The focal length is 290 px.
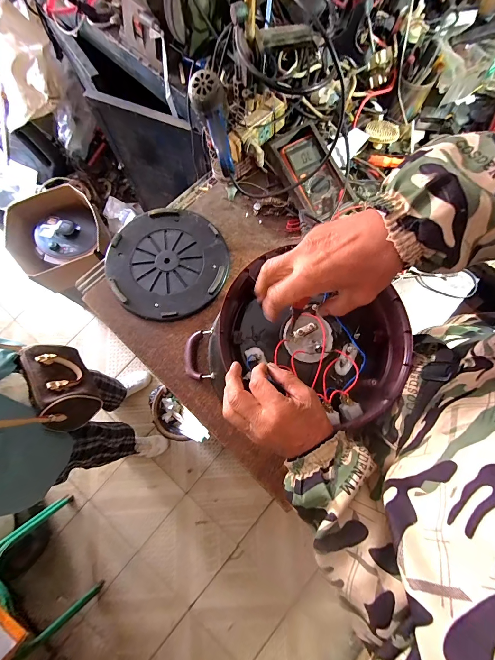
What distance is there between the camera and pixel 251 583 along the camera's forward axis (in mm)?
1090

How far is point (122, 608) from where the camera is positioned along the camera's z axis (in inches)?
40.95

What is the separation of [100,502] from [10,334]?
880 millimetres

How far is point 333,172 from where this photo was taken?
60.2 centimetres

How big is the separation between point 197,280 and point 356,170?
451 mm

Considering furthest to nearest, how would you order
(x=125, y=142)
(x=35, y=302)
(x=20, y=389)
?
(x=35, y=302)
(x=125, y=142)
(x=20, y=389)

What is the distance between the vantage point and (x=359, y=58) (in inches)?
15.76

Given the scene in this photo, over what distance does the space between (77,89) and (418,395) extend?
1720mm

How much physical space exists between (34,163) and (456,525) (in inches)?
77.10

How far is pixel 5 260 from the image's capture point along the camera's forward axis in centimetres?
160.4

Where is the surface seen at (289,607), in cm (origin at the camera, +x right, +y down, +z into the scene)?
(15.8, 102.9, 107.5)

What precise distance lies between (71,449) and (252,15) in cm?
89.5

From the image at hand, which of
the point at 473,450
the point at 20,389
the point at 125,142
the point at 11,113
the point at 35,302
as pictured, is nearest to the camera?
the point at 473,450

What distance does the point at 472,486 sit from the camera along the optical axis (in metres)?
0.198

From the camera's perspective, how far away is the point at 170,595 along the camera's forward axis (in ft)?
3.486

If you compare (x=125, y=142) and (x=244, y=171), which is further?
(x=125, y=142)

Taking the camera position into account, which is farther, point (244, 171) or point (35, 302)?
point (35, 302)

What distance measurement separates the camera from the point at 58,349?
634 mm

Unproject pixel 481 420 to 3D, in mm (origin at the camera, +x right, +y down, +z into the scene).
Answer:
(187, 73, 231)

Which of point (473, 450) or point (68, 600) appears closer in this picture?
point (473, 450)

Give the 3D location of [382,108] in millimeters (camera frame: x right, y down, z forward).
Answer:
(318, -522, 683)

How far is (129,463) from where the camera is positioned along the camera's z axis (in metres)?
1.208

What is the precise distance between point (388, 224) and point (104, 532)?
1.413 m
